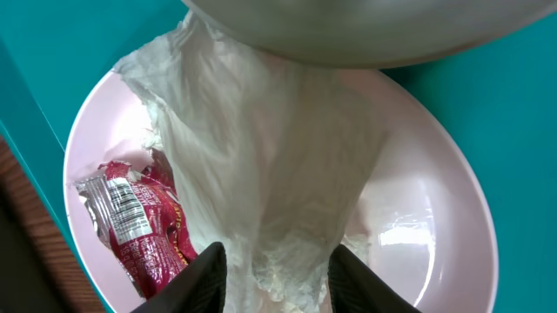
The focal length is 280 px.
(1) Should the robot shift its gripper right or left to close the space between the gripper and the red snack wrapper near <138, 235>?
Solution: left
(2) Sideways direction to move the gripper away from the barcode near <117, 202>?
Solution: right
